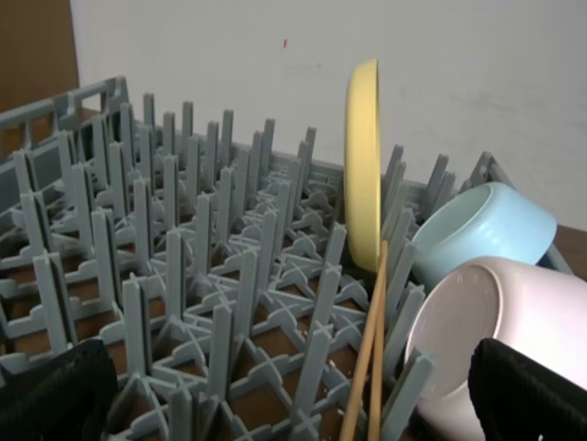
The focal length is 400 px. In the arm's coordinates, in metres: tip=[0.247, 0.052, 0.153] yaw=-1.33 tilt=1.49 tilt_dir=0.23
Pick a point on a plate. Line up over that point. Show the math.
Plate: pixel (363, 161)
Going straight down, the gripper lands: below the picture
Error right in the picture ≈ 0.058 m
Error up in the picture ≈ 0.195 m
Picture right, in the arm's axes = (cos(yaw), sin(yaw)) = (cos(-1.33), sin(-1.33)) = (0.238, -0.971)
Picture up, in the arm's axes = (-sin(yaw), cos(yaw)) = (0.971, 0.238)
Move = error right × picture right + error up × picture up = 0.058 × (0.238, -0.971) + 0.195 × (0.971, 0.238) = (0.203, -0.010) m
New position = tip + move = (0.247, 0.052) + (0.203, -0.010) = (0.450, 0.042) m
Distance to move = √(0.203² + (-0.010)²) = 0.203 m
Already lined up (within 0.02 m)? 0.203 ≥ 0.02, so no
